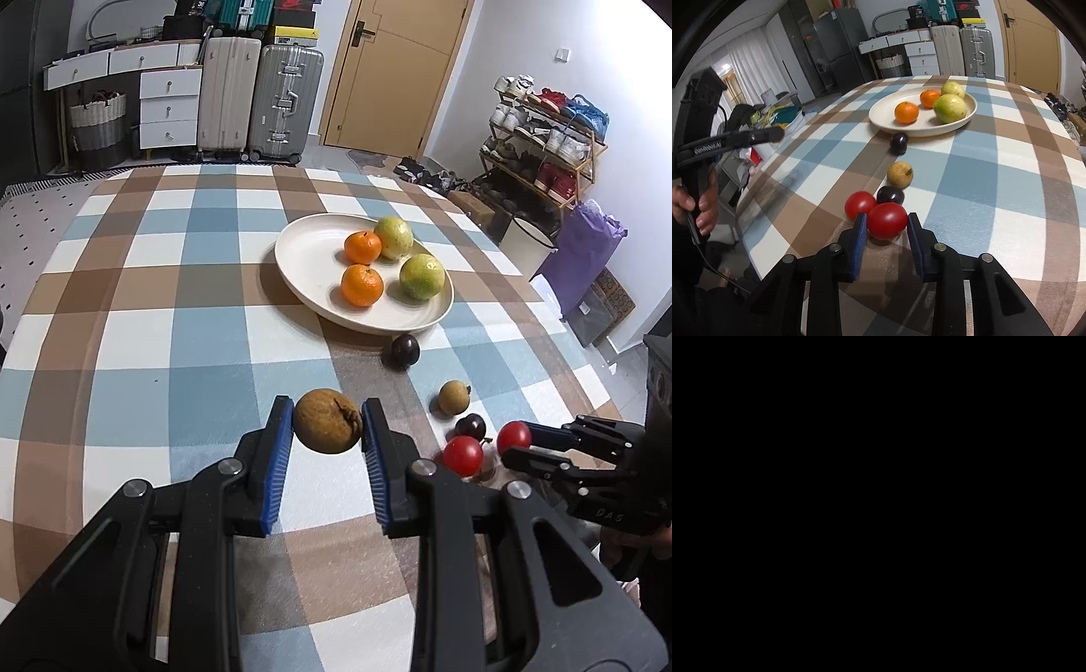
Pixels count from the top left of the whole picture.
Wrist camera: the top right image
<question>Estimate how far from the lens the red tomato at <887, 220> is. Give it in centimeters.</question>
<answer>I'd say 11.8 centimeters.</answer>
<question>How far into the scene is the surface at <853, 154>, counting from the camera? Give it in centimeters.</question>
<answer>The depth is 24.6 centimeters.</answer>
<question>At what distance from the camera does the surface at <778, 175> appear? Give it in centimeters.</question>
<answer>Looks like 28.0 centimeters.</answer>
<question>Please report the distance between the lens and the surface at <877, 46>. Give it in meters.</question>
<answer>The camera is 1.412 meters from the surface at <877, 46>.</answer>
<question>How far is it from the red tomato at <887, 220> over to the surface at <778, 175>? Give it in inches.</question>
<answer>Roughly 11.2 inches in a straight line.</answer>
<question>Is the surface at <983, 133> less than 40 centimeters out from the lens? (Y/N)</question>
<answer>Y</answer>
